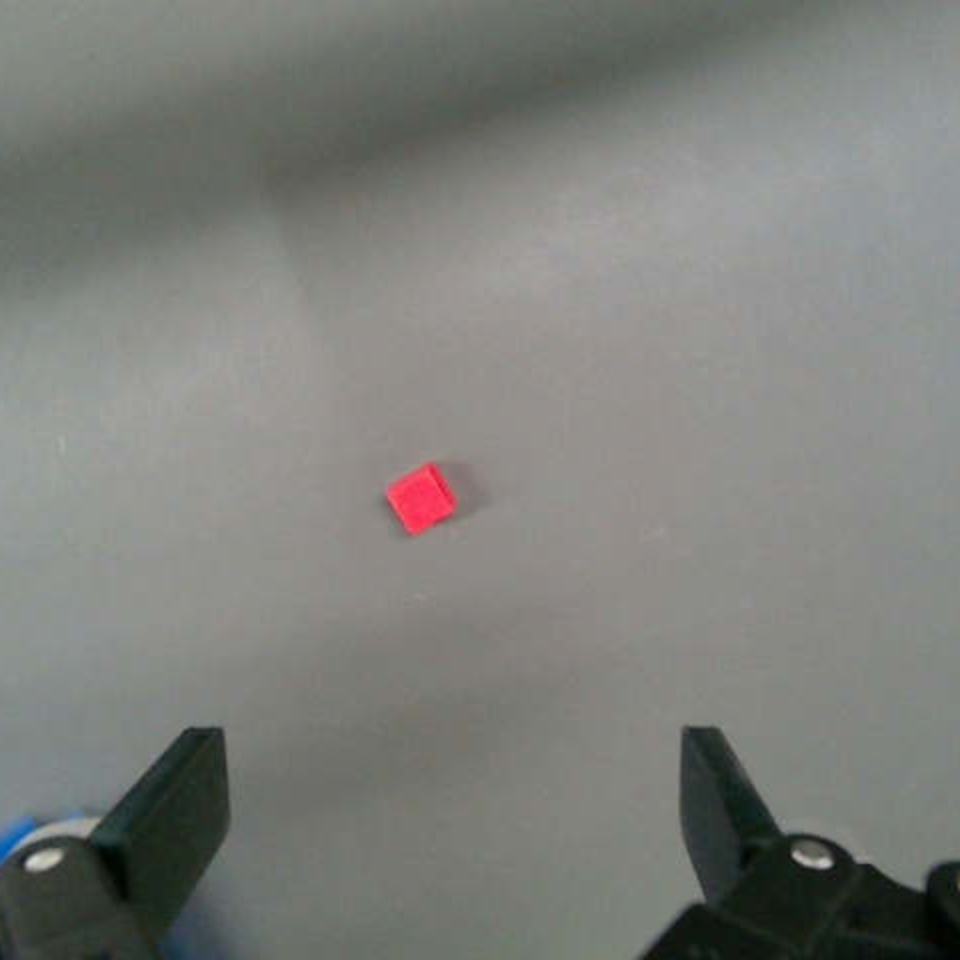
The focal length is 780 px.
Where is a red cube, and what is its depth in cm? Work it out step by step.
Pixel: (425, 501)
Edges: (396, 514), (446, 485)
Apparent size = √((446 − 396)² + (514 − 485)²) = 58 px
Actual size ≈ 4.2 cm
Depth = focal length × actual size ÷ apparent size = 780 × 4.2 ÷ 58 = 56.5 cm
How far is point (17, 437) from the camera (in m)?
0.59
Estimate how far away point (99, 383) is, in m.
0.58
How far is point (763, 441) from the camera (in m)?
0.57
